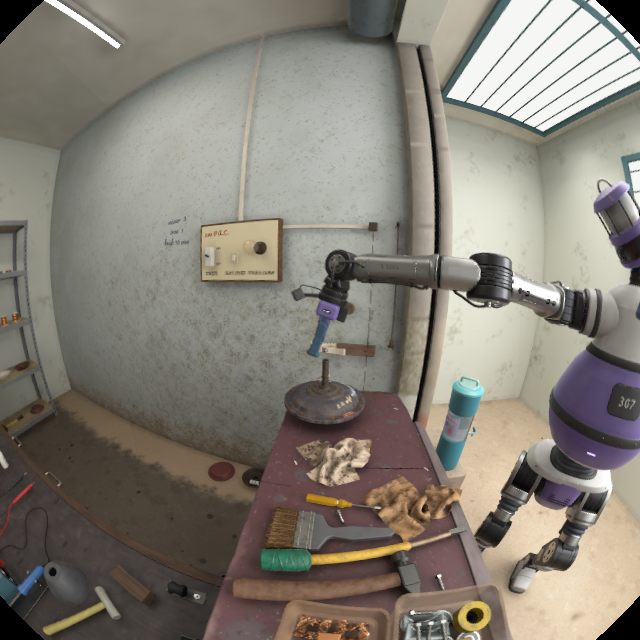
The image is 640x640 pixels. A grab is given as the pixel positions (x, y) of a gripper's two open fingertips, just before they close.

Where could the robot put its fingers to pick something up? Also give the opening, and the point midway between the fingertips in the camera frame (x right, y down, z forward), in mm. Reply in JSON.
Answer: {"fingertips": [[81, 607], [94, 624]], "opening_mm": 47, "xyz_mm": [-419, 533, 63]}

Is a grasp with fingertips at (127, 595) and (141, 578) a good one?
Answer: Yes

